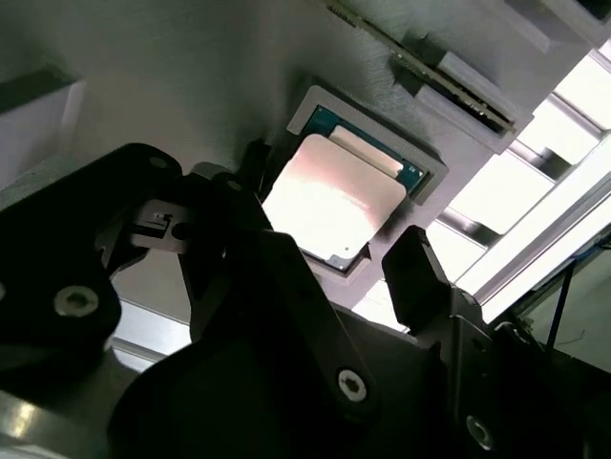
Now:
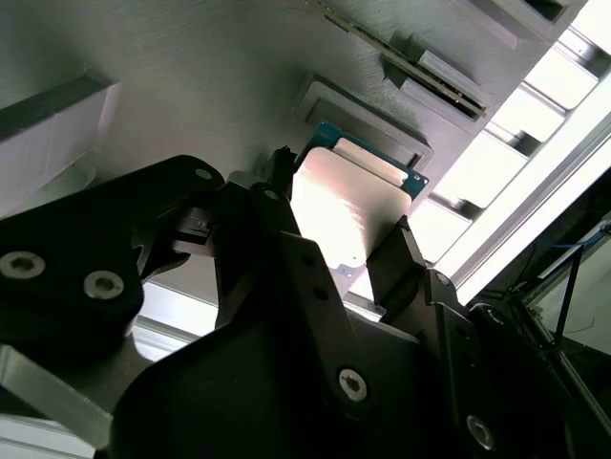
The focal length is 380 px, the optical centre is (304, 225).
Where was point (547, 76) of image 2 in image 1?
[578, 87]
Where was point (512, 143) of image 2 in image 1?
[535, 163]
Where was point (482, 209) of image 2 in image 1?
[500, 236]
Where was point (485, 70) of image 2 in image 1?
[511, 77]
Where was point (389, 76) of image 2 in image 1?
[399, 80]
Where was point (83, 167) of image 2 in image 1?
[43, 176]
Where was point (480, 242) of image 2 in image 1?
[492, 268]
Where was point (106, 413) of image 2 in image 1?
on the gripper
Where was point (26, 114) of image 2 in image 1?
out of view
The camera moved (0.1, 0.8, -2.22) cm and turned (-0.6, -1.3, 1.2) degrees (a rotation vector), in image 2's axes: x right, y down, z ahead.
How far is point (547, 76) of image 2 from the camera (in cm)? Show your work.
Match in image 1: (578, 87)
Lens distortion: small
With the camera's turn undone = (578, 87) rotated by (0.6, 1.3, -1.2) degrees = (589, 74)
Parallax in x = 589 − 547 = 42 px
Pixels from centre = 589 − 304 = 285 px
Depth = (focal length × move right − pixels from centre × move ahead) / parallax = (380 × 0.1 − 285 × (-2.22)) / 42 = (38 − (-632.7)) / 42 = 670.7 / 42 = 16.0 cm
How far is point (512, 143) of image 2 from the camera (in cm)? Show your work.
Match in image 1: (535, 163)
Lens distortion: small
With the camera's turn undone = (535, 163) rotated by (0.6, 1.3, -1.2) degrees = (546, 153)
Parallax in x = 546 − 512 = 34 px
Pixels from centre = 546 − 304 = 242 px
Depth = (focal length × move right − pixels from centre × move ahead) / parallax = (380 × 0.1 − 242 × (-2.22)) / 34 = (38 − (-537.24)) / 34 = 575.24 / 34 = 16.9 cm
